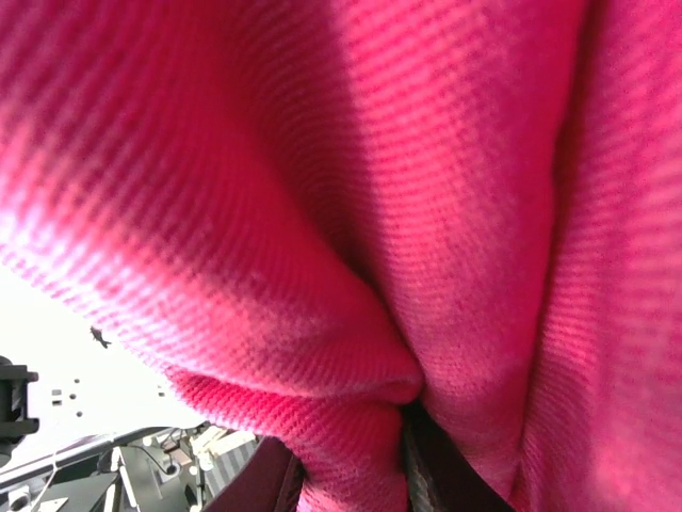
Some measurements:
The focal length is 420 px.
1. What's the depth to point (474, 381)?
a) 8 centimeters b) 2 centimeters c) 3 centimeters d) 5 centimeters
a)
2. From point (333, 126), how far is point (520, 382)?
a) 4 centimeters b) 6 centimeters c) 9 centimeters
b)
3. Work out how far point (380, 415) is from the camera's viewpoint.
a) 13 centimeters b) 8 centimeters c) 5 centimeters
b)
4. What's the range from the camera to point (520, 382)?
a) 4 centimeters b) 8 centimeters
b)
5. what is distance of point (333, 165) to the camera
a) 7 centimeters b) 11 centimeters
a)
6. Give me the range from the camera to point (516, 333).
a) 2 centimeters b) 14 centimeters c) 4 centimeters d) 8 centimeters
d)
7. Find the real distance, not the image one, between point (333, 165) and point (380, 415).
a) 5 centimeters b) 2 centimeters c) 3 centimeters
a)
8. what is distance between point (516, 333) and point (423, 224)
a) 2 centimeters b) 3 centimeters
b)
